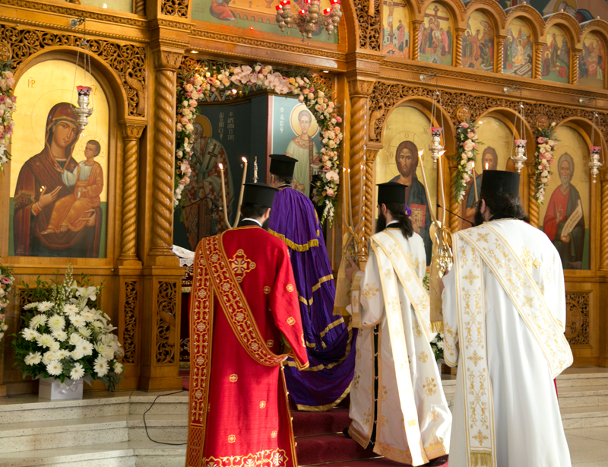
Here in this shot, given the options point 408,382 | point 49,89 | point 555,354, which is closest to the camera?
point 555,354

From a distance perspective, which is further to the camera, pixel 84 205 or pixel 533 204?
pixel 533 204

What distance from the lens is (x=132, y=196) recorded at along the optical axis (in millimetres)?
7734

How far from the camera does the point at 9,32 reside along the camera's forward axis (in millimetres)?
7113

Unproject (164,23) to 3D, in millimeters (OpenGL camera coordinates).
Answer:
(-1523, 2286, -7703)

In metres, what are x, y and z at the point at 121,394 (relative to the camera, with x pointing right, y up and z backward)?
(-1.84, -1.63, -7.14)

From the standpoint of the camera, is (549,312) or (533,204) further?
(533,204)

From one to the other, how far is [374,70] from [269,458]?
5.67 metres

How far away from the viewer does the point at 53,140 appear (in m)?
7.45

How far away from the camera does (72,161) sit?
24.8 ft

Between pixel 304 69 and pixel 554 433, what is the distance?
5836mm

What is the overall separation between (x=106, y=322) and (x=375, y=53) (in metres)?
4.73

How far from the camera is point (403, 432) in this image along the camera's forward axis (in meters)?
6.07

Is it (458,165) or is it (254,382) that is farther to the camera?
(458,165)

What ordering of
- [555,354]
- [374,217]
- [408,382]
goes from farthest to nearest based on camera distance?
[374,217]
[408,382]
[555,354]

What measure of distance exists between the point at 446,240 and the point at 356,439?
8.68ft

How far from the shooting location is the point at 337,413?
6.98 metres

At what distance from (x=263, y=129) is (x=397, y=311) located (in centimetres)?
503

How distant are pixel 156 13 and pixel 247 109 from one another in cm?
361

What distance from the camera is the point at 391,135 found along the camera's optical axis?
9586 millimetres

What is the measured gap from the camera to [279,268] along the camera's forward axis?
4.87m

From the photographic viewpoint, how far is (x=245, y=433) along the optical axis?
189 inches

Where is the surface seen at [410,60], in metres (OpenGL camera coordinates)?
(1.42, 2.31, -9.42)
